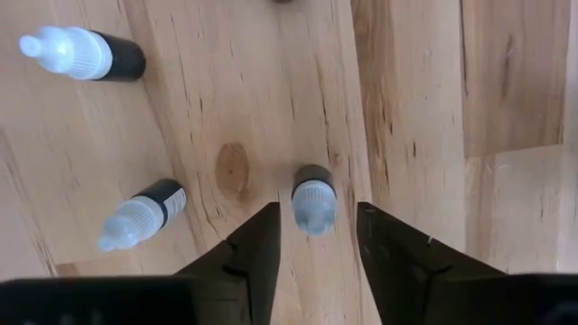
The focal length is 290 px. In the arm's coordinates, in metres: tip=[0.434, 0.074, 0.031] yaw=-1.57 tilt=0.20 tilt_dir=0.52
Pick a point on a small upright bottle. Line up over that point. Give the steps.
Small upright bottle: at (314, 199)
Where the gripper would land: (322, 213)
Offset right in the picture ≈ -0.003 m
Offset up in the picture ≈ 0.006 m
Picture right, in the arm's axes = (cos(yaw), sin(yaw)) = (cos(-1.57), sin(-1.57)) = (0.001, -1.000)
Picture up, in the arm's axes = (-sin(yaw), cos(yaw)) = (1.000, 0.001)
Move = offset right · picture right + offset up · picture up = -0.003 · (0.001, -1.000) + 0.006 · (1.000, 0.001) = (0.006, 0.003) m
Target = tip + move = (0.434, 0.074) + (0.006, 0.003) = (0.440, 0.077) m
Distance to move = √(0.006² + 0.003²) = 0.007 m
Lined up before the move (within 0.02 m)? 0.007 < 0.02, so yes
